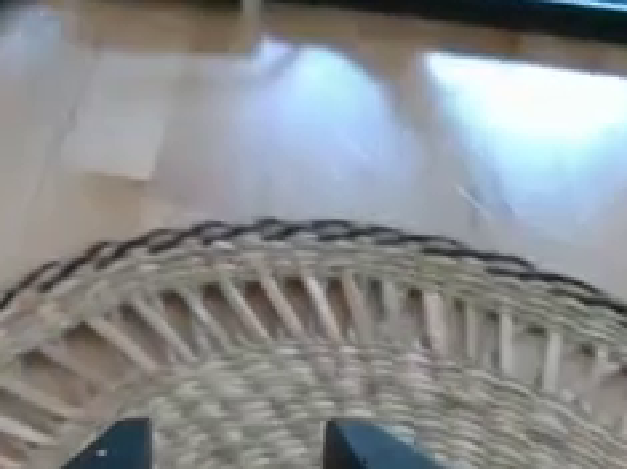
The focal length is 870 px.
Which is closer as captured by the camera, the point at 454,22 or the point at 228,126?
the point at 228,126

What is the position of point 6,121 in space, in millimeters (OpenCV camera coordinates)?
(-148, -55, 404)

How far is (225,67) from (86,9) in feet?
0.321

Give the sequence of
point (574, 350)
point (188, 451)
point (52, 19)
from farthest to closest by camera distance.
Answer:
point (52, 19) > point (574, 350) > point (188, 451)

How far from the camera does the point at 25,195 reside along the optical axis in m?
0.363

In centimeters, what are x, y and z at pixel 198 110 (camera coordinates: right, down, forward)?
(-5.9, -6.2, 43.7)

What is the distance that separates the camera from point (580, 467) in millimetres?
294

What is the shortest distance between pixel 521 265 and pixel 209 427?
0.152m

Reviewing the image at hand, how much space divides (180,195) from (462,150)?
0.474 ft

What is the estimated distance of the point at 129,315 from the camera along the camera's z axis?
30.9cm

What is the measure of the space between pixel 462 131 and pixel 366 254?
129 millimetres

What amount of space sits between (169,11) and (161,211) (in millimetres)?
186

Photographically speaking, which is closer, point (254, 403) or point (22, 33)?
point (254, 403)

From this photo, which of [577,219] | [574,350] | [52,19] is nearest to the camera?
[574,350]

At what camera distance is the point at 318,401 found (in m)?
0.295

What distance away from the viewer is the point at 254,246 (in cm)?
34.5

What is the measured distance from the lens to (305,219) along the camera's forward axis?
0.381 metres

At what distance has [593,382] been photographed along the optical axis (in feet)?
1.067

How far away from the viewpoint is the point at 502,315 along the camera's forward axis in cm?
34.3

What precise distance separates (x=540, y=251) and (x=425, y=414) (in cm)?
11.7

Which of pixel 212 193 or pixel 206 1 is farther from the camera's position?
pixel 206 1

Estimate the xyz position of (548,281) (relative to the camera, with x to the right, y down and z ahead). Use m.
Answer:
(0.090, 0.019, 0.360)

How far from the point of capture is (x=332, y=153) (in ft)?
1.390
